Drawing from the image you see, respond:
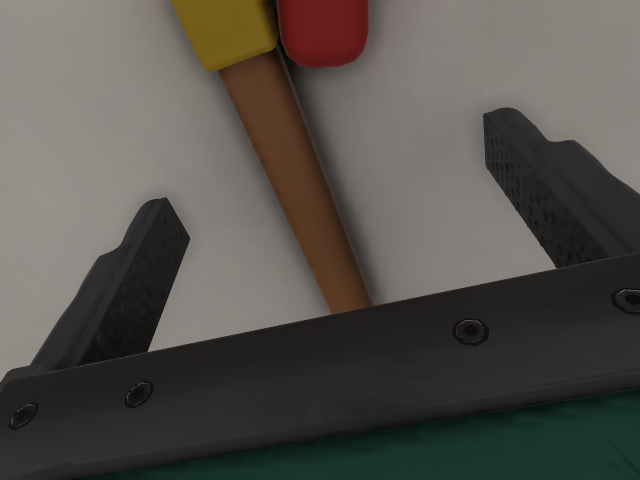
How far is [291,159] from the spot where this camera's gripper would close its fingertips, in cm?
1.8

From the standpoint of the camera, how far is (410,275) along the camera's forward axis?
0.222 metres

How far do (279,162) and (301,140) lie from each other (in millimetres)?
12

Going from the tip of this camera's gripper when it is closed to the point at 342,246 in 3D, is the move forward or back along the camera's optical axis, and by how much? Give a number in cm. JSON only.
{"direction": "forward", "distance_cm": 3.6}

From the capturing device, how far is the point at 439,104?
16.8cm

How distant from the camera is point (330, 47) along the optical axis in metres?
0.128

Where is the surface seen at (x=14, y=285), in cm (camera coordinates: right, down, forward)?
(-15.7, 2.3, 21.9)

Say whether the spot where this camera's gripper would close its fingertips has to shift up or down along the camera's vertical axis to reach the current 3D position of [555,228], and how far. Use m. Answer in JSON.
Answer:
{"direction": "down", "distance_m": 0.018}

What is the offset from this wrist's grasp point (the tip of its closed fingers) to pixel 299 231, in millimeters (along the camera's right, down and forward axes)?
(-10, 17, 30)

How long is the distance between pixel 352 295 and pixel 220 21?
0.128 metres

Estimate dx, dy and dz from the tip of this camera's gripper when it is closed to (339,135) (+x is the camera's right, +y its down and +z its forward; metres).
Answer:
(0.007, -0.022, 0.023)

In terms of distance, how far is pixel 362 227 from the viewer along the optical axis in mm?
202

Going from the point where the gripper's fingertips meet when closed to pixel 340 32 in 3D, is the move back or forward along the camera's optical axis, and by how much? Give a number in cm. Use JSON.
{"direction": "back", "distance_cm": 2.6}

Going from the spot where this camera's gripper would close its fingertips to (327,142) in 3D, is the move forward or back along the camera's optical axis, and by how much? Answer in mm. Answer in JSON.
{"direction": "forward", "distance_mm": 25}

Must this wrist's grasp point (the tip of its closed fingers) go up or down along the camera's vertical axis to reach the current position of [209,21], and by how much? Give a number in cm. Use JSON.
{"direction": "up", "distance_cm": 4.5}

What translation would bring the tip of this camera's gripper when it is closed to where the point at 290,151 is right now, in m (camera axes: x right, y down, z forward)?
(-0.012, -0.012, 0.007)

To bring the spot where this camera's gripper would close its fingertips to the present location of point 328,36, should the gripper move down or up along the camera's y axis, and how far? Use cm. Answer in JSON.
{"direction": "up", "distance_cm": 3.9}

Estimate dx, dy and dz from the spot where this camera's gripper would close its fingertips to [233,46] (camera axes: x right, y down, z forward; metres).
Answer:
(-0.028, -0.039, -0.019)

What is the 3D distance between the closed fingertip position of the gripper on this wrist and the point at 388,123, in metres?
0.042
